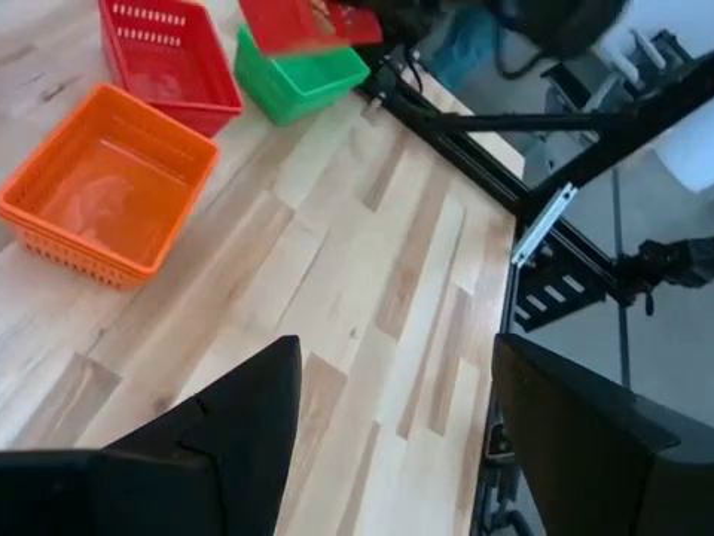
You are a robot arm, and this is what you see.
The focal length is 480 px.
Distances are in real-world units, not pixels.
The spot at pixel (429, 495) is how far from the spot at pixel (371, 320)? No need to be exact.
~191mm.
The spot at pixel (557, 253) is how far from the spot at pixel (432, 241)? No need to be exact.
~329mm.
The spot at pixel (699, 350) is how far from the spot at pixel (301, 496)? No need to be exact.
~3885mm.
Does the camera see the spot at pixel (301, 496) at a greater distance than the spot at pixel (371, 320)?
No.
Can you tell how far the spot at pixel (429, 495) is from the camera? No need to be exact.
~486mm.
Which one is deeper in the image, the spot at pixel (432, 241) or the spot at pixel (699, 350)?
The spot at pixel (699, 350).
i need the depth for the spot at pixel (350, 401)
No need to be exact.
~487mm.
